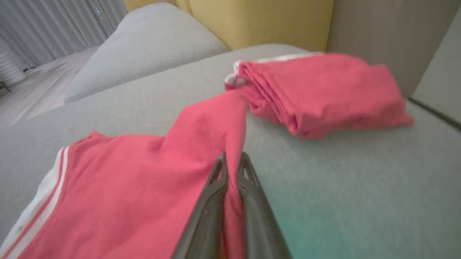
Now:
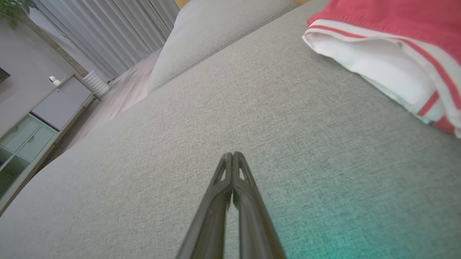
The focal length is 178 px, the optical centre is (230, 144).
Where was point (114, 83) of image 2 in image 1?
[33, 73]
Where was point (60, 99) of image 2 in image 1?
out of view
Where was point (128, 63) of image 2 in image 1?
[56, 53]
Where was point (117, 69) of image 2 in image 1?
[41, 58]
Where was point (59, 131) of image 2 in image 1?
out of view
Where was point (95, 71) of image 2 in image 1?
[8, 54]
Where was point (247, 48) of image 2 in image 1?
[160, 85]
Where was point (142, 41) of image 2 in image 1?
[79, 33]
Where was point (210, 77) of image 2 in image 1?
[118, 107]
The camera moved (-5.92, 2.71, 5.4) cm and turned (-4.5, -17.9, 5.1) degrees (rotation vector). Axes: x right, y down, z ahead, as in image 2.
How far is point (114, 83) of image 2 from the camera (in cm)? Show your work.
In image 1: (33, 73)
Lens distortion: too large to triangulate
Depth ~ 306.2 cm
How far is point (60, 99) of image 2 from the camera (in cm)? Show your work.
In image 1: out of view, so can't triangulate
Depth ~ 206.0 cm
